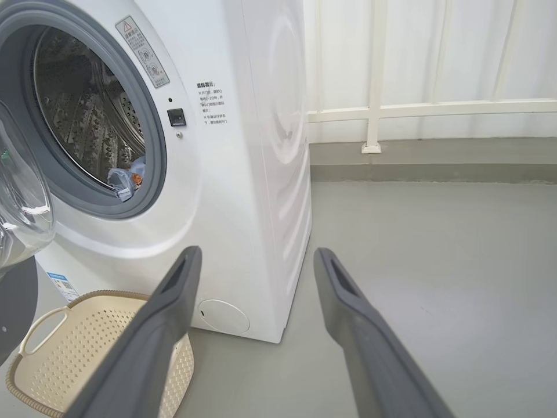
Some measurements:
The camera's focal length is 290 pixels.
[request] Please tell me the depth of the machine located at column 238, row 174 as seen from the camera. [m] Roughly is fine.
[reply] about 0.34 m
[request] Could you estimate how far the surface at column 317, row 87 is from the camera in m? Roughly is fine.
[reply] about 1.04 m
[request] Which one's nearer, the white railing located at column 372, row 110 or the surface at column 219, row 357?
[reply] the surface at column 219, row 357
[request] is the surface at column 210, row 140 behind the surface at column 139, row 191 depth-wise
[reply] no
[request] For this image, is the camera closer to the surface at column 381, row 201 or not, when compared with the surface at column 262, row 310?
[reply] no
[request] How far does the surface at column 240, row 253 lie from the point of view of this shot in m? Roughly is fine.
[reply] about 0.41 m
